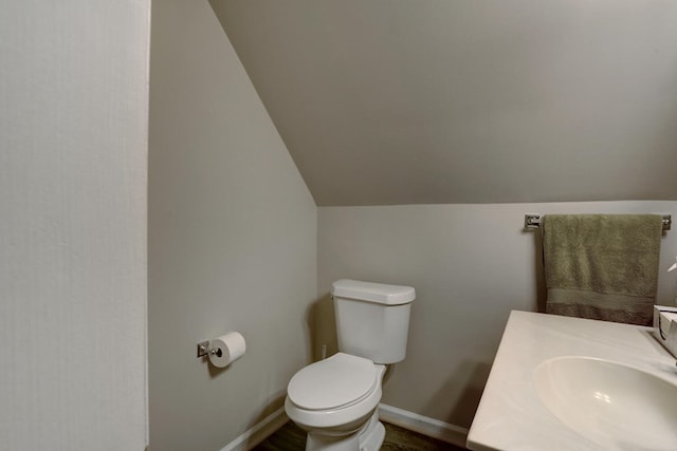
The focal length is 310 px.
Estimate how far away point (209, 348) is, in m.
1.42
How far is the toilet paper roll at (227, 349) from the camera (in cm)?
142.0
